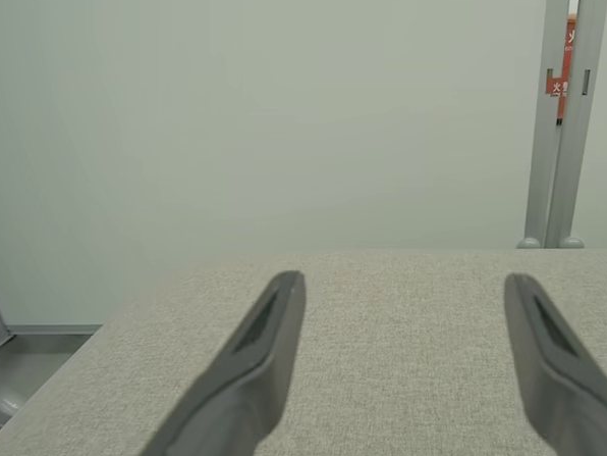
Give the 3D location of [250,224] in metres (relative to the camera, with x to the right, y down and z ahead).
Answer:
(-0.084, -0.004, 0.845)

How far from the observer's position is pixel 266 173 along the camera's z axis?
2.643 ft

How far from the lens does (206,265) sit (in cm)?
53.5

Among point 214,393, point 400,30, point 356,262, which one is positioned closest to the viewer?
point 214,393

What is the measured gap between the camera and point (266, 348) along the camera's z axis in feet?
0.279

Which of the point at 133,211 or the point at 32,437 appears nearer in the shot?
the point at 32,437

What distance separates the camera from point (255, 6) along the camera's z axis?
28.12 inches

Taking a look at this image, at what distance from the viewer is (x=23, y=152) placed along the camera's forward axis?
0.863 m

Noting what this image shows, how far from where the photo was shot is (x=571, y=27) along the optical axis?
647 mm

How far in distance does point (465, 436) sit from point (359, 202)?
56.4 centimetres

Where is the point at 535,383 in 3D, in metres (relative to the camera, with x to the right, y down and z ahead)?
(0.039, 0.026, 0.078)

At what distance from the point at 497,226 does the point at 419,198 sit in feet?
0.448

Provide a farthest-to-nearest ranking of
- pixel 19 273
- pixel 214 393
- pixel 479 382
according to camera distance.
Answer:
1. pixel 19 273
2. pixel 479 382
3. pixel 214 393

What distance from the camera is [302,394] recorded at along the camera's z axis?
1.006ft

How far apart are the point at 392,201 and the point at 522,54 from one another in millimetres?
282

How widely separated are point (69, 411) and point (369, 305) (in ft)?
0.715

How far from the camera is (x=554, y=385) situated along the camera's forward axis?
73mm

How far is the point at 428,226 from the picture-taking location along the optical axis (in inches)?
31.16

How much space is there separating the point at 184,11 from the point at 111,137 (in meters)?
0.224

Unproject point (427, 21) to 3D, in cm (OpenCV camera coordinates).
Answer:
(16.9, -28.0, 67.8)

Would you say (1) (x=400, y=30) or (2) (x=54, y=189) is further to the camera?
(2) (x=54, y=189)

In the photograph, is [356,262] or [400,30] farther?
[400,30]

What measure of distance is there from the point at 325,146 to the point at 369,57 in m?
0.143
